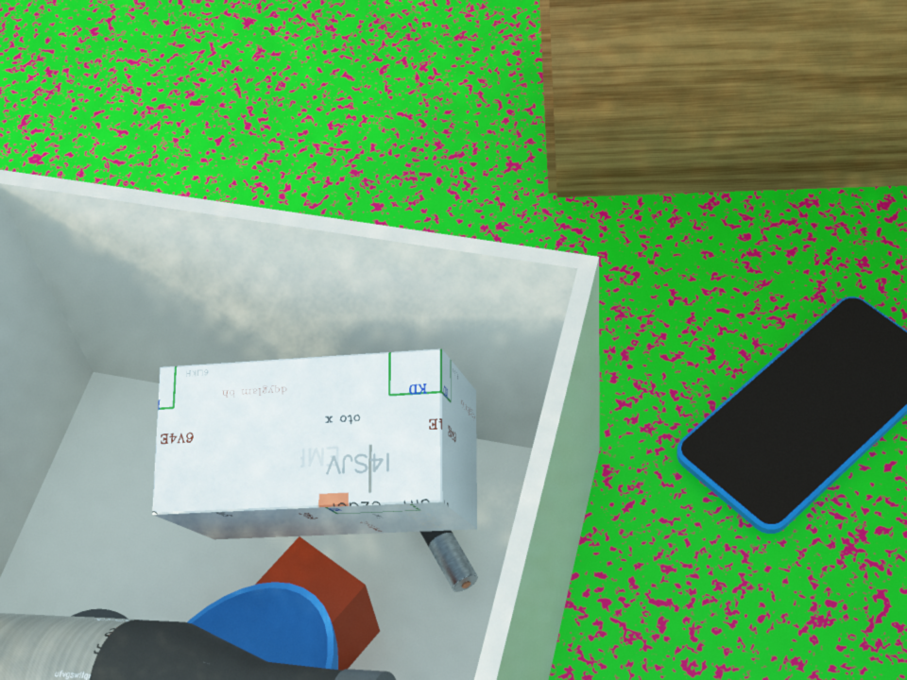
Operator: From this vantage point, how far off is the box seen at 317,446? No need to be exact.
Robot: 64 cm.
Operator: Which object lies further away from the lens, pixel 516,538 or the phone seen at 803,416?
Robot: The phone seen at 803,416.
Operator: Judge whether the battery seen at 451,559 lies more than 100 cm away from the camera. Answer yes or no.
Robot: No.
Operator: What is the depth value of pixel 536,360? No need to be exact.
Robot: 71 cm.
Operator: distance from camera to pixel 73,599? No need to be exact.
Robot: 76 cm.
Operator: the depth at pixel 893,344? No need to be exact.
Robot: 80 cm.
Operator: how far away is pixel 93,385 from the camera in this shot
No need to be exact.
Robot: 83 cm.
